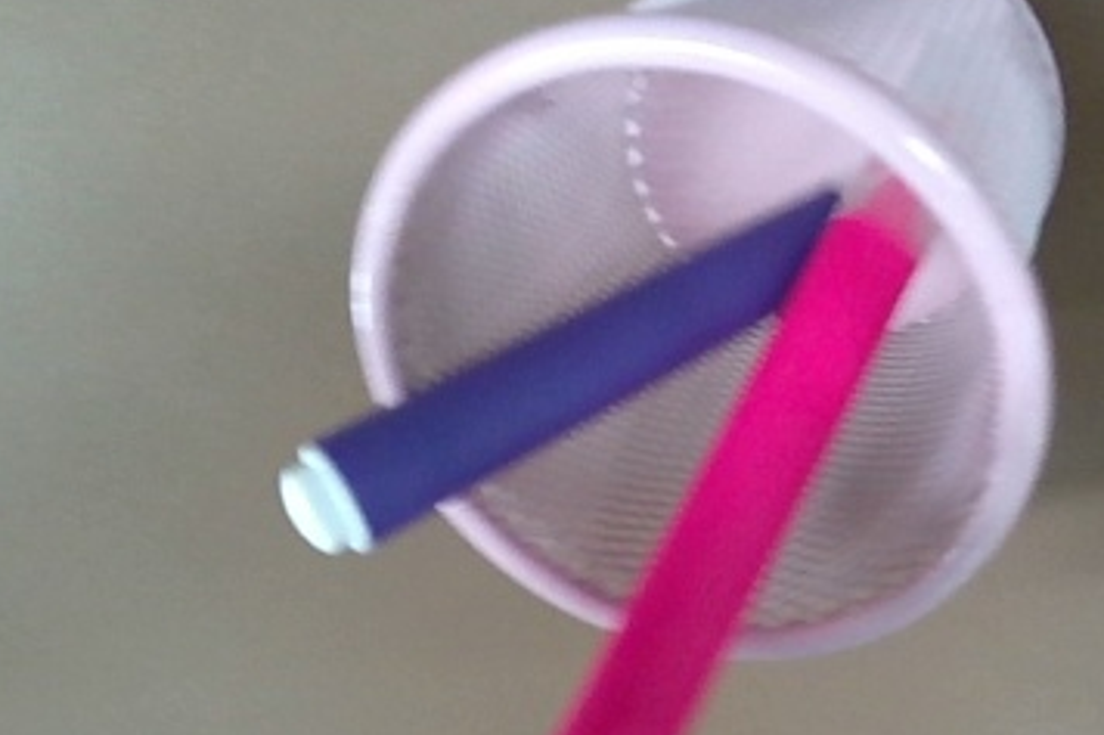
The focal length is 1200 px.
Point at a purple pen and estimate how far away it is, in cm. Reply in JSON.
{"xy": [569, 376], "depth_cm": 14.2}
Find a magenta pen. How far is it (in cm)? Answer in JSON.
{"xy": [736, 516], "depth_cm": 14.1}
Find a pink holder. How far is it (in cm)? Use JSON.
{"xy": [565, 184], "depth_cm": 17.0}
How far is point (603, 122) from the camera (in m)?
0.18
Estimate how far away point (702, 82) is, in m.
0.21
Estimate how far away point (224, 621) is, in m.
0.37
